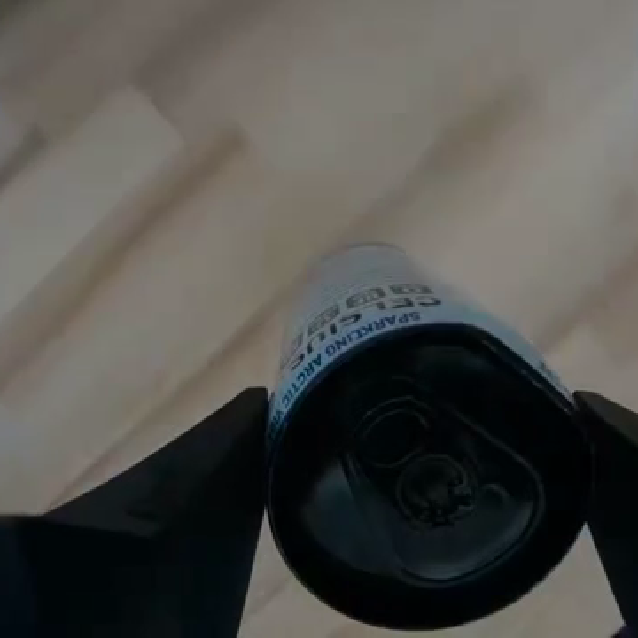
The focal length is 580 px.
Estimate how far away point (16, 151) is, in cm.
29.5
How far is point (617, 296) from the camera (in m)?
0.358
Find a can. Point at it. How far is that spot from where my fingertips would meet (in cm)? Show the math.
Where the fingertips would meet: at (435, 425), depth ≈ 11.0 cm
Can: at (431, 449), depth ≈ 9.8 cm
Ahead = object depth − fingertip depth = 9.8 − 11.0 = -1.2 cm
Right of the fingertips ≈ -0.2 cm
Down from the fingertips ≈ 0.2 cm
Distance = √(ahead² + right² + down²) = √((-1.2)² + (-0.2)² + 0.2²) = 1.2 cm
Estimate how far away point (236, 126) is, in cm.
30.8
